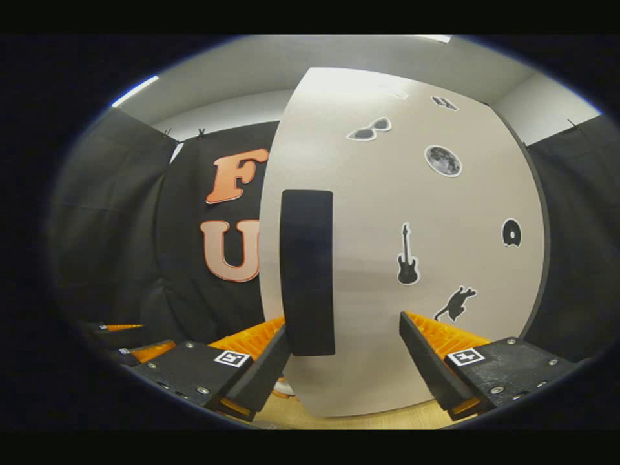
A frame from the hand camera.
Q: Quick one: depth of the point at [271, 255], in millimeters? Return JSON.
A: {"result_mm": 148}
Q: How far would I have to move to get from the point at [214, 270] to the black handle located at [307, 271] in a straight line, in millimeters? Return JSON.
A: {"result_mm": 754}
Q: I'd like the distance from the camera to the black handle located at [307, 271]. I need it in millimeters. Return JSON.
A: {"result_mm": 123}
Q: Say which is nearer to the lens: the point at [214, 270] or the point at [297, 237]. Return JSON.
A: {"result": "point at [297, 237]"}
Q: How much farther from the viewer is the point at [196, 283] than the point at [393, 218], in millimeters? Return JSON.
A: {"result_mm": 610}
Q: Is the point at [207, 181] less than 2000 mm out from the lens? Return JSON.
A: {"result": true}
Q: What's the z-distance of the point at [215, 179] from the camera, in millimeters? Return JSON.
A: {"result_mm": 836}
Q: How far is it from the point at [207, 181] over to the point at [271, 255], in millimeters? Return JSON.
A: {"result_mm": 874}
